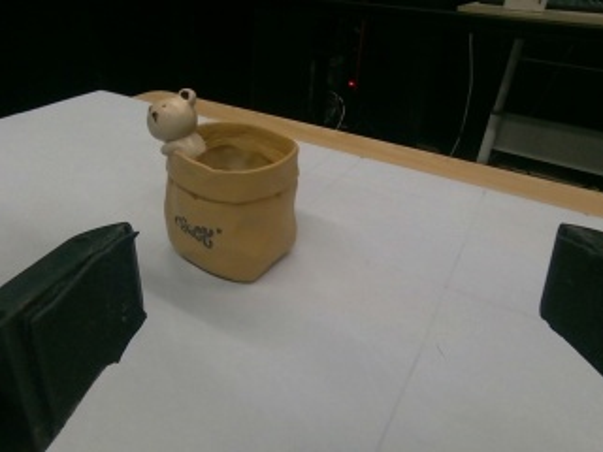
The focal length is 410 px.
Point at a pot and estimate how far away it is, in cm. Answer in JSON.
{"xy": [230, 202], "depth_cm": 21.7}
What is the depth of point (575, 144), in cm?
144.8
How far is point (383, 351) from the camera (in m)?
0.212
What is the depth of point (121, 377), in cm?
19.3
